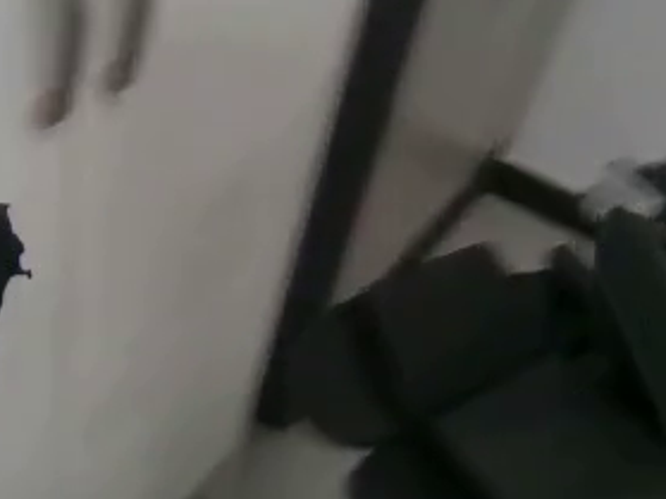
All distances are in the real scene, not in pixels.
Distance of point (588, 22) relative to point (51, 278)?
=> 41.6 in
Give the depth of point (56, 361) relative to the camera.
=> 12.8 in
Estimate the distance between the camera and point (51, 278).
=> 11.8 in
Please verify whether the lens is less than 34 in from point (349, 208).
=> Yes
